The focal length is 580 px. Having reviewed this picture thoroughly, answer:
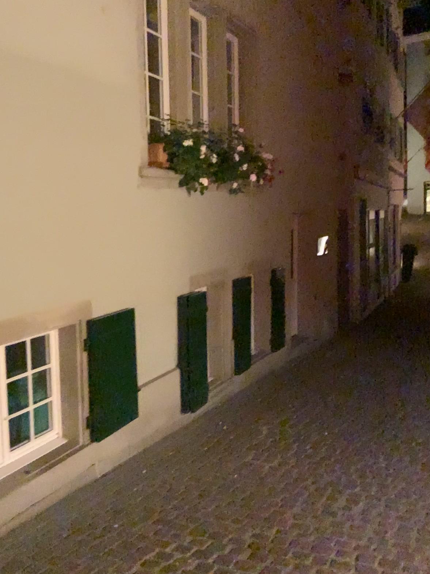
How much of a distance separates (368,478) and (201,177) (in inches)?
101

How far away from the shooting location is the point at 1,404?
350 cm

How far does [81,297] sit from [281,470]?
1.84 m

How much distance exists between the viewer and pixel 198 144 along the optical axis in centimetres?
479

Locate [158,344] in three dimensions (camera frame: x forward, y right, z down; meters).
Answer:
(4.93, -0.48, 0.48)

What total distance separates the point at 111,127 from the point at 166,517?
259 centimetres

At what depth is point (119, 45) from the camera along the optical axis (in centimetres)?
414

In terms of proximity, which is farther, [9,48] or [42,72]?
[42,72]

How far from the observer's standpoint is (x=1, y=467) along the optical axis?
3461mm

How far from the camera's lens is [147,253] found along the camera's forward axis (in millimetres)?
4650

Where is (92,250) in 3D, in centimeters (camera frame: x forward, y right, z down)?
(399, -85, -25)

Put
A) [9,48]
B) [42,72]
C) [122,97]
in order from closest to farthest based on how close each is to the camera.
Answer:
[9,48], [42,72], [122,97]

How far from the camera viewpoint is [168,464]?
426 centimetres

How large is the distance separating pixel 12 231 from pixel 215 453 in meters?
2.28

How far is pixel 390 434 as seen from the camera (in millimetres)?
4806

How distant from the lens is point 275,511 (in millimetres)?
3572

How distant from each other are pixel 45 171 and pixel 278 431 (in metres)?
2.82

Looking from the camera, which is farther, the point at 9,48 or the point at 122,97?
the point at 122,97

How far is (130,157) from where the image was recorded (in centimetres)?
435

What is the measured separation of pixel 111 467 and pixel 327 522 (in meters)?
1.55

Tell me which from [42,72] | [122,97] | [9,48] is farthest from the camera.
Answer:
[122,97]

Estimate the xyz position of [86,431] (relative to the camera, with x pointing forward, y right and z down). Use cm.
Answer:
(403, -88, 99)
